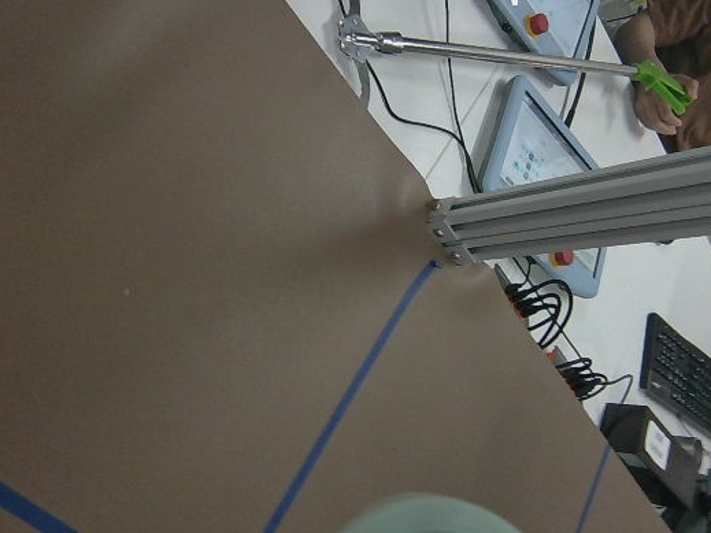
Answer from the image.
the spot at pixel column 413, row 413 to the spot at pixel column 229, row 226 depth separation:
4.3 inches
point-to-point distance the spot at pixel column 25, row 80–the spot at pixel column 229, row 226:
6.3 inches
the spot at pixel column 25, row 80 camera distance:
15.3 inches
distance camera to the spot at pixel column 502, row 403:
26.3 inches
